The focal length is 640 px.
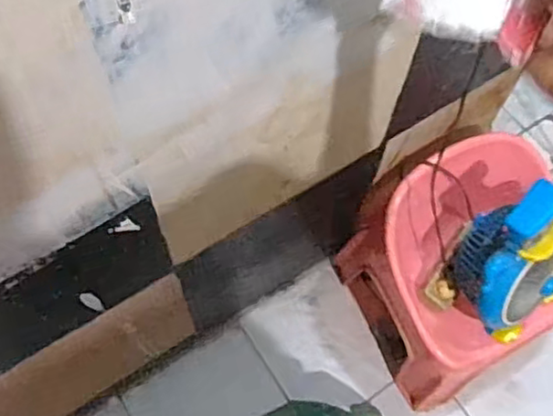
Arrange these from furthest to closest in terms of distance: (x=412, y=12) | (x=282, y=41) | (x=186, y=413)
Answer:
(x=186, y=413) > (x=282, y=41) > (x=412, y=12)

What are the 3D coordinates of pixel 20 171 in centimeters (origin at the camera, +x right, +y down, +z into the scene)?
(-22.1, -3.2, 54.7)

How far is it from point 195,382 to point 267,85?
87.1 centimetres

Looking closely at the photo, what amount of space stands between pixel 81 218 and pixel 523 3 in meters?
0.463

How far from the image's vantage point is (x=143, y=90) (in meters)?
0.553

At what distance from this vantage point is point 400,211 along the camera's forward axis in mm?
1125

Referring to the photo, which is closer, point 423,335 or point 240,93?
point 240,93

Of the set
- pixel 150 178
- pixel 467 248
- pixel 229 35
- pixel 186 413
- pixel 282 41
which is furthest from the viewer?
pixel 186 413

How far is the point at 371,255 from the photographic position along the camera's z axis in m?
1.252

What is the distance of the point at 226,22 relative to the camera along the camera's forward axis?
0.537 metres

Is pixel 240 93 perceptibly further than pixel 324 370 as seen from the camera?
No

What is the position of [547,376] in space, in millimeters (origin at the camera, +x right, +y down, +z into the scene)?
(580, 355, 1424)

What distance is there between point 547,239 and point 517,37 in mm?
638

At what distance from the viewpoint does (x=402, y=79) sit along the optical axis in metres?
0.897

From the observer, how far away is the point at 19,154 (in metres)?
0.527

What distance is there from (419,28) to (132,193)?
36.7cm

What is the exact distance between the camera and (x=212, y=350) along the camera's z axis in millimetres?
1388

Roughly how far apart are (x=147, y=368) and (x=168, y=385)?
2.23 inches

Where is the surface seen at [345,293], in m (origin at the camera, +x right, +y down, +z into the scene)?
(0.153, 0.185, 1.452)

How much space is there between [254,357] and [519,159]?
0.671 metres

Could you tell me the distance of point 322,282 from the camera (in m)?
1.456

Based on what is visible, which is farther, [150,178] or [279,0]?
[150,178]

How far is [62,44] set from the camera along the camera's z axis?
1.473ft
